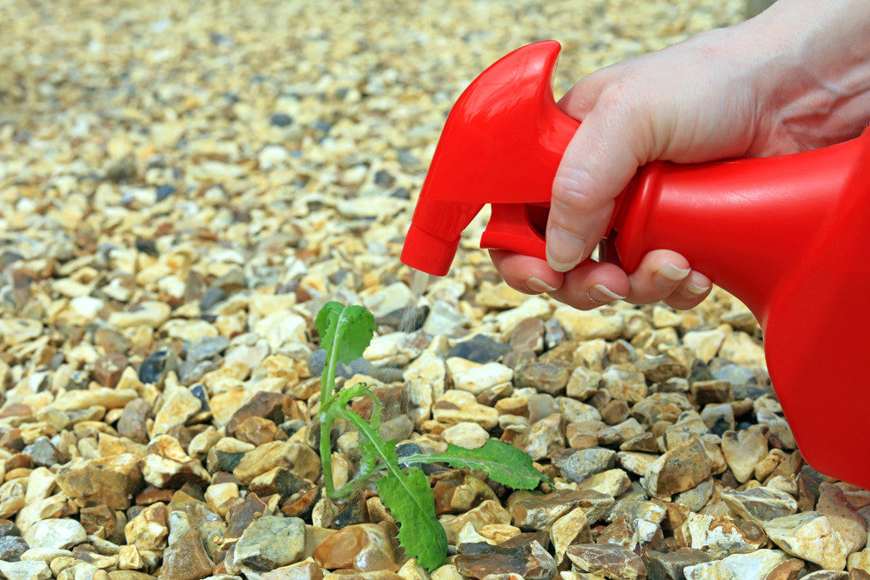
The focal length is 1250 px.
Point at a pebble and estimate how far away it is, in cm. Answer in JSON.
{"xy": [721, 536], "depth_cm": 38.5}
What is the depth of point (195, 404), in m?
0.472
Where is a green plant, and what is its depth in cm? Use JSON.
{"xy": [384, 456], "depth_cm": 39.1}
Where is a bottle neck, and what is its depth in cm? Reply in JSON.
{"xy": [735, 216], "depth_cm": 37.2}
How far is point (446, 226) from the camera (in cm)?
39.6
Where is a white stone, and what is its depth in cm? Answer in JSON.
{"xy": [424, 384], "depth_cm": 47.1}
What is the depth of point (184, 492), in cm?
42.8
